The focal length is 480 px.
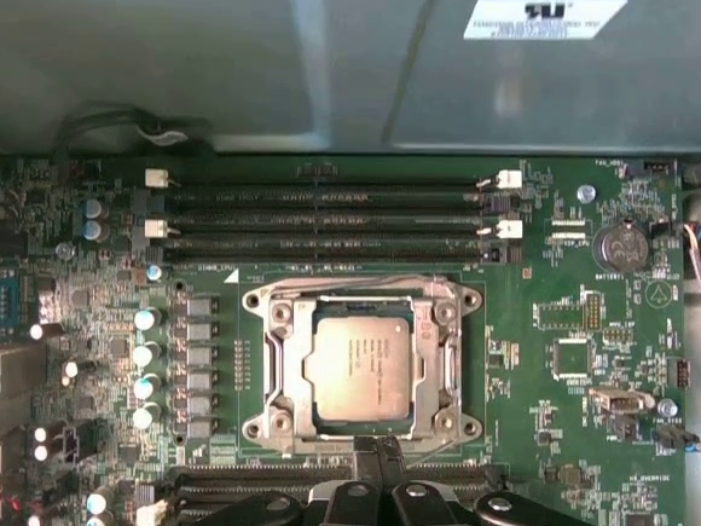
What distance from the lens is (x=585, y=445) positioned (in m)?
0.208

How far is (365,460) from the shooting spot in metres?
0.140

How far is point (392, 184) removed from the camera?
0.207 metres

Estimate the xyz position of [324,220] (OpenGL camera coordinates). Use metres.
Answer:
(-0.011, 0.018, -0.206)

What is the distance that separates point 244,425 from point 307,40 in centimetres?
15.5

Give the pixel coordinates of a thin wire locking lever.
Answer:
[360,283]

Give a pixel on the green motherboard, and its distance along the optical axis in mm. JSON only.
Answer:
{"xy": [566, 324], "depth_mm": 209}

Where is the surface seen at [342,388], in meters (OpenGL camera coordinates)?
(-0.003, -0.052, -0.198)

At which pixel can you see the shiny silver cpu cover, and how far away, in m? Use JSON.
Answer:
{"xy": [288, 377], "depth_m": 0.199}

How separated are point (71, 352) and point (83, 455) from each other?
4.3 centimetres

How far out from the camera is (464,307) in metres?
0.207

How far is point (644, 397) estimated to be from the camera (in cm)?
19.7

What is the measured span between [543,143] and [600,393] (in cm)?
10.9

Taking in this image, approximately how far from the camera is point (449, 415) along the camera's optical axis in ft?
0.654

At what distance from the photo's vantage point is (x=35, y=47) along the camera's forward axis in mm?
122

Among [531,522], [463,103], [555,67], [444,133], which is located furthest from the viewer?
[444,133]

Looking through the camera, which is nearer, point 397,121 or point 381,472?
point 381,472

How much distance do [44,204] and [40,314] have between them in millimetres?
48

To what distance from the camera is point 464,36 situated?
4.39 inches

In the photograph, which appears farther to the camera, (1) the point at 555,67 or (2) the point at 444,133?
(2) the point at 444,133
